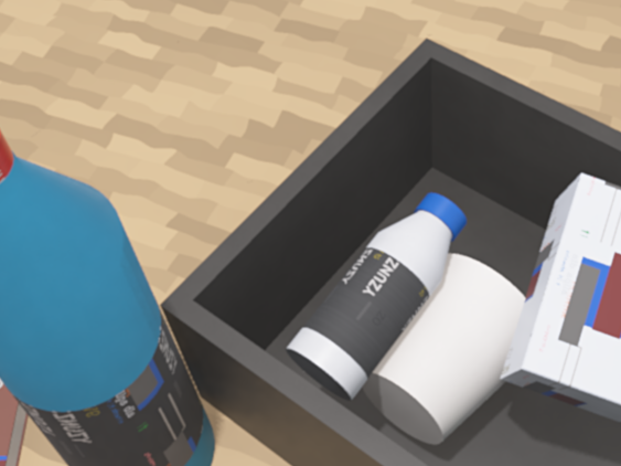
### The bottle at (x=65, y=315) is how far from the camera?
Somewhere near 43.8 centimetres.

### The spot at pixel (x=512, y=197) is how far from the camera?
Somewhere near 71.3 centimetres.

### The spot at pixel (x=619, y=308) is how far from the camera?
Somewhere near 53.4 centimetres.

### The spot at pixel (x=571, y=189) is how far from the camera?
Somewhere near 56.6 centimetres.

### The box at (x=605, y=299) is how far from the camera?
Somewhere near 53.5 centimetres.

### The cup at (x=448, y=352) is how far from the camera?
Somewhere near 57.8 centimetres.

